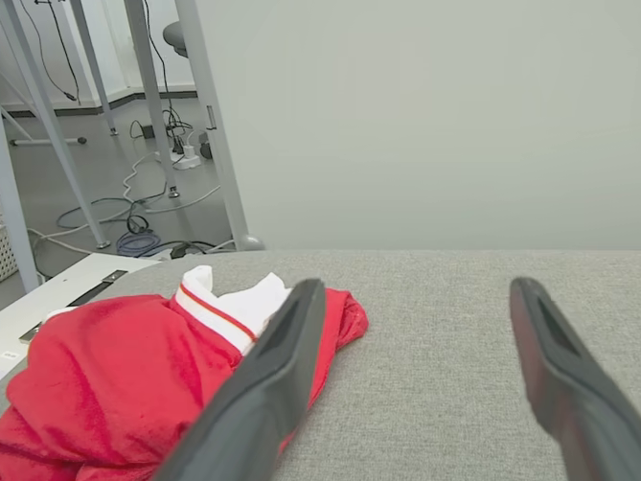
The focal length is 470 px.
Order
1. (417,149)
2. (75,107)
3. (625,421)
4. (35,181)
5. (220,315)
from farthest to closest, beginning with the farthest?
(75,107), (35,181), (417,149), (220,315), (625,421)

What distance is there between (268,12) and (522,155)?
383 mm

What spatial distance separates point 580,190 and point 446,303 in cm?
38.3

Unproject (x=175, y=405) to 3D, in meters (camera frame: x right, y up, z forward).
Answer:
(-0.074, -0.085, 0.250)

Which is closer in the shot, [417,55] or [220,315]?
[220,315]

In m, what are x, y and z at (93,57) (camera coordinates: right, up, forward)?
(-1.054, 0.858, 2.400)

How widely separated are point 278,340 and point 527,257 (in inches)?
15.83

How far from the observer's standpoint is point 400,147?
660 mm

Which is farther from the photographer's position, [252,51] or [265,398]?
[252,51]

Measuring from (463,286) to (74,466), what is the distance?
296mm

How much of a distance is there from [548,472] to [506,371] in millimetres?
76

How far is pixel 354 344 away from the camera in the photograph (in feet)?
1.12

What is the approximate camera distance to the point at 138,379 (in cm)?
26.2

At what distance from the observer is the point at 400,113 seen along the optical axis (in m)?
0.64

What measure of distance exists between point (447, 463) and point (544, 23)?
523 mm

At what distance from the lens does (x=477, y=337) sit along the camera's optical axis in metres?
0.33

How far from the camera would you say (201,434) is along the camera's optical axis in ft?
0.23

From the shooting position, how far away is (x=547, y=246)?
26.34 inches

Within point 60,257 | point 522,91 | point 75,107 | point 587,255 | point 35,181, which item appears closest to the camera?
point 587,255

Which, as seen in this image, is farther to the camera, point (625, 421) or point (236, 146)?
point (236, 146)

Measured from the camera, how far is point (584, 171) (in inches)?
23.74

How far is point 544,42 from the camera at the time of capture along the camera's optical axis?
54.4 centimetres

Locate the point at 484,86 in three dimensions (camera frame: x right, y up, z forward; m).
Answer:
(0.213, 0.201, 0.589)
